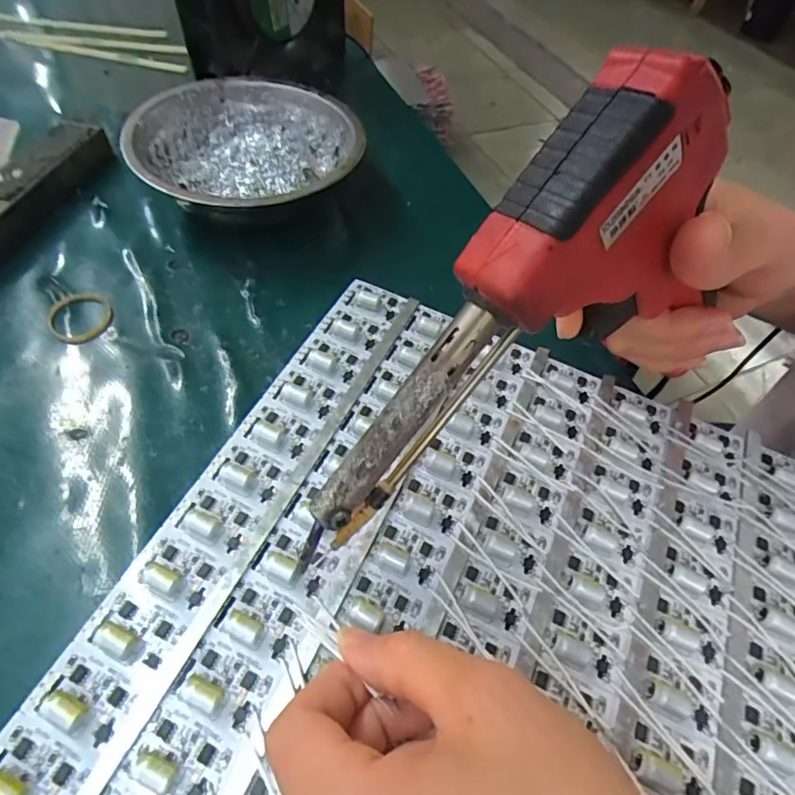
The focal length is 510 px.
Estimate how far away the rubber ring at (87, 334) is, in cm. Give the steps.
Endpoints: (47, 318), (113, 318)
Physical span ≈ 3.3 cm
Apparent span = 113 - 47 = 66 px
Distance = focal length * physical span / apparent span = 510 * 3.3 / 66 = 25.5 cm
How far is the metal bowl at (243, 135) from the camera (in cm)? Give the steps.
Endpoints: (119, 142), (366, 142)
Physical span ≈ 14.6 cm
Apparent span = 366 - 119 = 247 px
Distance = focal length * physical span / apparent span = 510 * 14.6 / 247 = 30.1 cm
